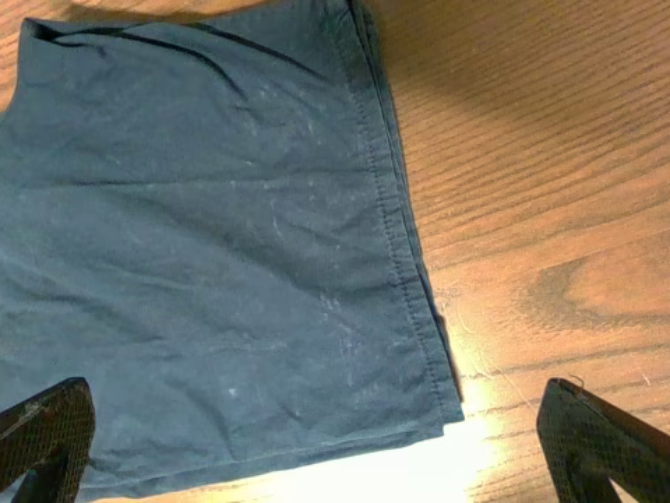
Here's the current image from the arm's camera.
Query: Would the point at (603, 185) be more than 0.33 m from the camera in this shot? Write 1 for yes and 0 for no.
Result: 0
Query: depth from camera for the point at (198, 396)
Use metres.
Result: About 0.307 m.
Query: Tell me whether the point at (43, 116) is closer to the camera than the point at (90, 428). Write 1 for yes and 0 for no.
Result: 0
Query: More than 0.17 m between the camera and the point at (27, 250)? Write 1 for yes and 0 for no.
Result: 1
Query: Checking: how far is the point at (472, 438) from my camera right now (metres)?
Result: About 0.280 m.
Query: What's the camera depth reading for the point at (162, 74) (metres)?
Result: About 0.289 m.
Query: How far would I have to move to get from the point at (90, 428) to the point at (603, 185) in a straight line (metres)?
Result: About 0.268 m.
